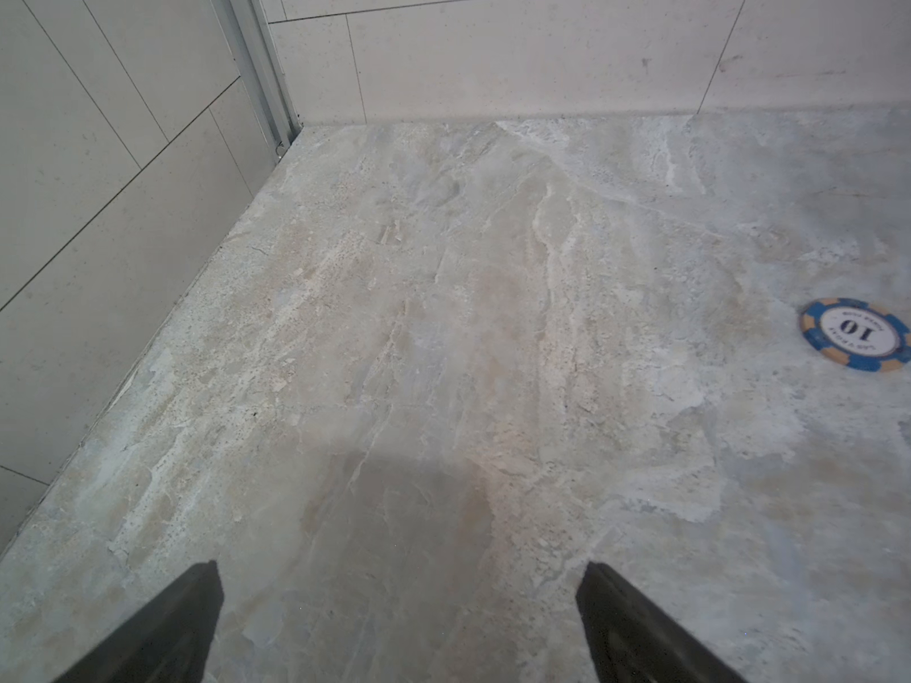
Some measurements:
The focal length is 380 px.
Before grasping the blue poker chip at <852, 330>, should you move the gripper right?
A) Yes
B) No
A)
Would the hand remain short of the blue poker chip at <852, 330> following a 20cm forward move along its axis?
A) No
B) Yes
A)
